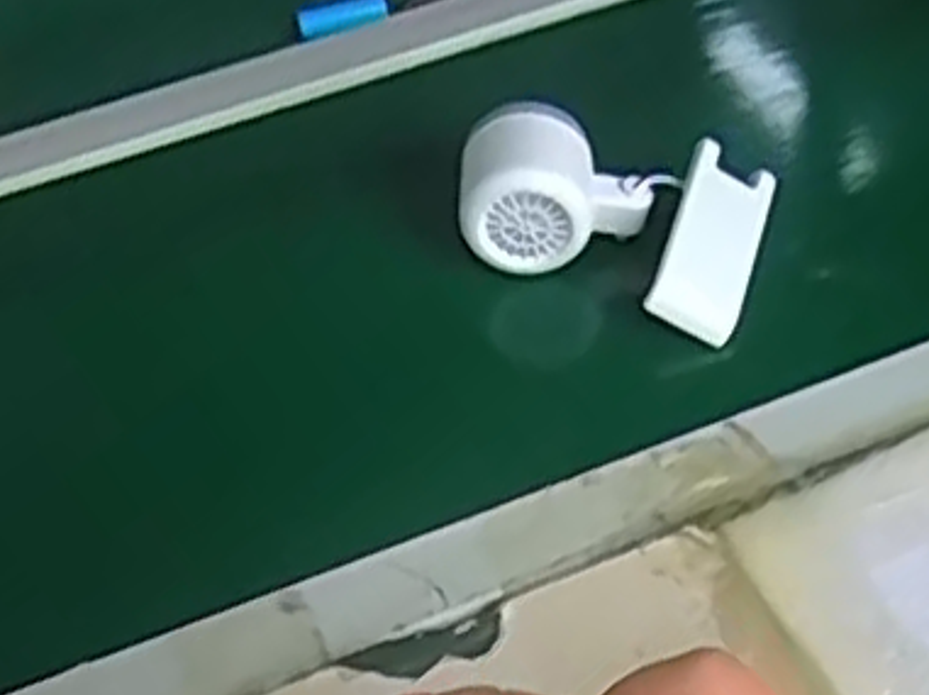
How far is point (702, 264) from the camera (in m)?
0.59
